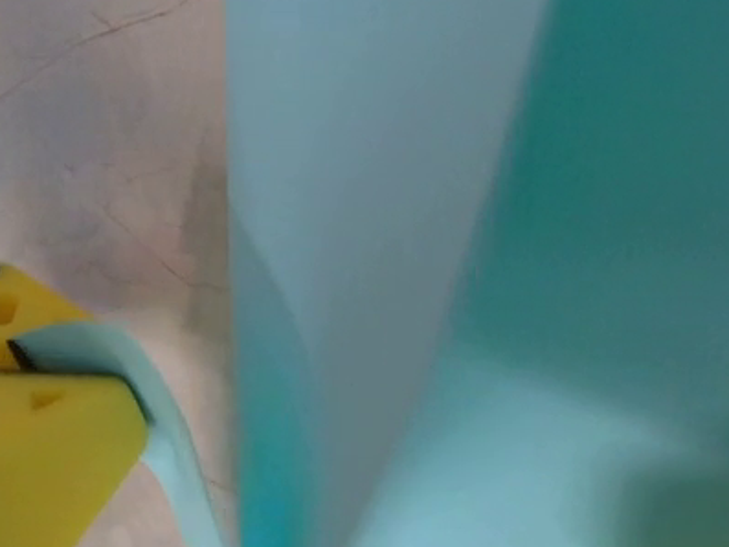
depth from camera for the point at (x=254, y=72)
4.6 inches
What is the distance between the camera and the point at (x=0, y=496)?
3.8 inches
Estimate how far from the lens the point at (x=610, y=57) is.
3.1 inches
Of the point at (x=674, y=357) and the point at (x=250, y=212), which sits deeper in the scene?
The point at (x=250, y=212)
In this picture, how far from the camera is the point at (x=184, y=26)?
4.9 inches
